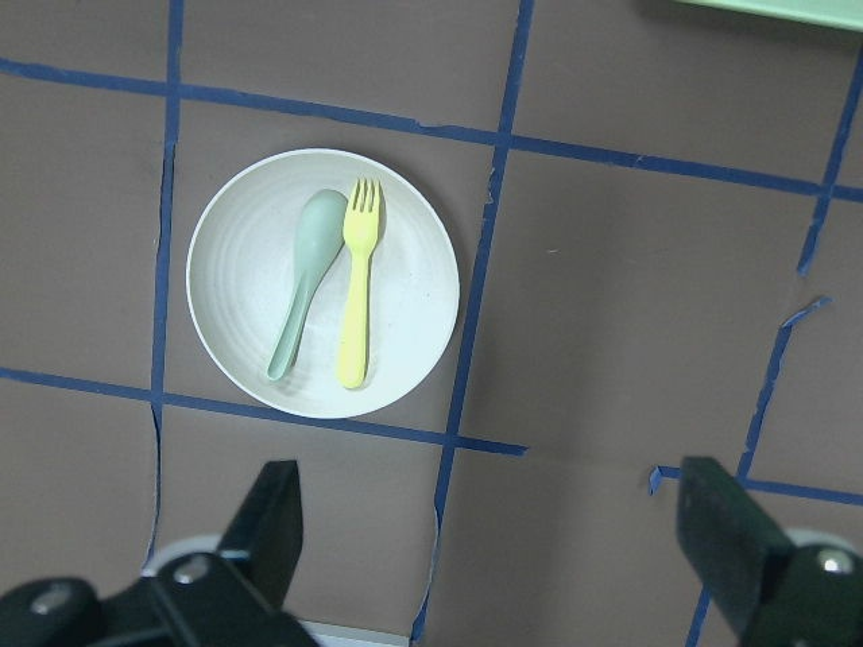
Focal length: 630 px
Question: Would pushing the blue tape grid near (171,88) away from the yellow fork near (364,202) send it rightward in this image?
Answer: no

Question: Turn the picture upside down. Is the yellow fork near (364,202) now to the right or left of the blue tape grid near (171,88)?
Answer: left

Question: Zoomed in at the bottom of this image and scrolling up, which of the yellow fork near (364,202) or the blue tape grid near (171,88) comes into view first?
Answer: the yellow fork

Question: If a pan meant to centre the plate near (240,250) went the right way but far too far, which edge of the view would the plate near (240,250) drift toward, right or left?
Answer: right

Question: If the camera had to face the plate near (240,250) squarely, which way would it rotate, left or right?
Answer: left

